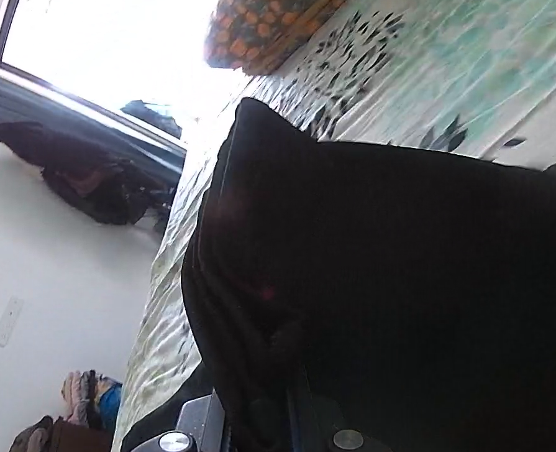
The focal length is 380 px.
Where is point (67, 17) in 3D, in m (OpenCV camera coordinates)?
(-1.707, -1.810, 2.513)

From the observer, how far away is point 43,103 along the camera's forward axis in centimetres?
258.3

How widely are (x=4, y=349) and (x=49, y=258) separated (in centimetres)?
73.1

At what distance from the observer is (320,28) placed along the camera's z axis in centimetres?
99.7

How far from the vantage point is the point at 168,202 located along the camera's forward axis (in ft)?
9.490

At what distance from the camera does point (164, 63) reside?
3.059m

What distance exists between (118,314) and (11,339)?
785mm

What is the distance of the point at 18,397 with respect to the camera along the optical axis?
1617mm

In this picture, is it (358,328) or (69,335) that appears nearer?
(358,328)

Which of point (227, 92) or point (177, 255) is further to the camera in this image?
point (227, 92)

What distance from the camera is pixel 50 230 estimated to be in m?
2.388

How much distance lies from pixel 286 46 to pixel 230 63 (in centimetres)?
17.9

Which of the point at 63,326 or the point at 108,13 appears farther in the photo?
the point at 108,13

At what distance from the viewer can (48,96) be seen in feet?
8.638

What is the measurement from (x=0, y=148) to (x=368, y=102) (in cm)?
304.2

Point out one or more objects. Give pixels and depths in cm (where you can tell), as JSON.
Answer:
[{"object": "window", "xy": [107, 7]}, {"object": "leaf-patterned bed cover", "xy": [530, 47], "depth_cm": 30.3}]

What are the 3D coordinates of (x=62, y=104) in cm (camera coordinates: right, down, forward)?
(-172.4, -104.3, 265.9)

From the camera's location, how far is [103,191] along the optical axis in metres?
2.596
